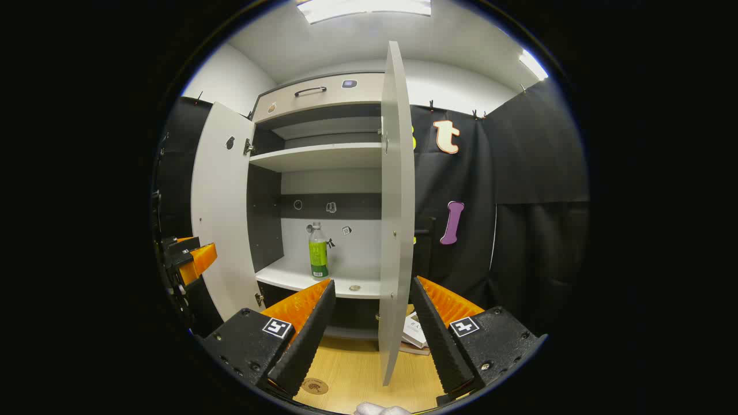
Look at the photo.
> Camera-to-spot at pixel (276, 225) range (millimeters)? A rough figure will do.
Roughly 639 millimetres
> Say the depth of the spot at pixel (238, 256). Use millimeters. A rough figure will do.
Roughly 409 millimetres
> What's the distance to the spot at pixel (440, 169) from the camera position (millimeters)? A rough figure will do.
Roughly 943 millimetres
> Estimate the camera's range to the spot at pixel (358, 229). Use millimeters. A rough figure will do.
Roughly 666 millimetres
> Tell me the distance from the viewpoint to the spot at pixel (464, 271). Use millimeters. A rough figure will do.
Roughly 995 millimetres
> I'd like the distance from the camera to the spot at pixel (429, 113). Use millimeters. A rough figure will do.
Roughly 885 millimetres
